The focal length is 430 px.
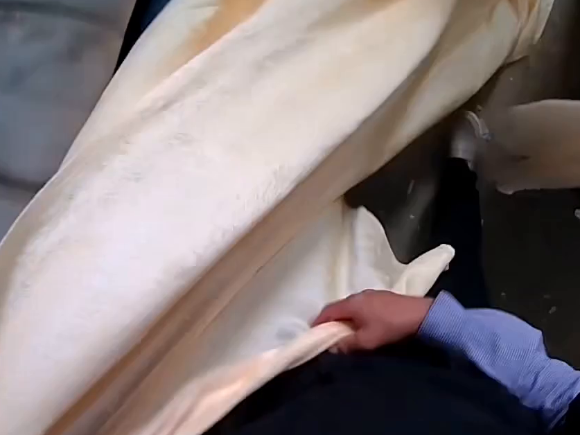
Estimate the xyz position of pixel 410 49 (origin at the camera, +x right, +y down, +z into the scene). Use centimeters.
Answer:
(15.1, -22.3, 51.5)

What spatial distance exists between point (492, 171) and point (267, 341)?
872 millimetres

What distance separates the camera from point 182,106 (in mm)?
338

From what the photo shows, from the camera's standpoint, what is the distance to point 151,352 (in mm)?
315

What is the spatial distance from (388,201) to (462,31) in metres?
0.517

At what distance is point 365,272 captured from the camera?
586 millimetres

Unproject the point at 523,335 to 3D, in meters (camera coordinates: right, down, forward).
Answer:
(0.218, 0.117, 0.352)

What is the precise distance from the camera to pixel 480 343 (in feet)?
1.141

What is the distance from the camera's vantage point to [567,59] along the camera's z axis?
35.89 inches

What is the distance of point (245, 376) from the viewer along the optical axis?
0.404m

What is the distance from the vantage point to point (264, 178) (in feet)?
1.120

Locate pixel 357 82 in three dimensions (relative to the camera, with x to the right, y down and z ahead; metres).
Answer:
(0.070, -0.146, 0.442)

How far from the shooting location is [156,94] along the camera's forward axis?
1.062 feet

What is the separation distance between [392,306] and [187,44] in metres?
0.329

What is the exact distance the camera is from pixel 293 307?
0.513 meters
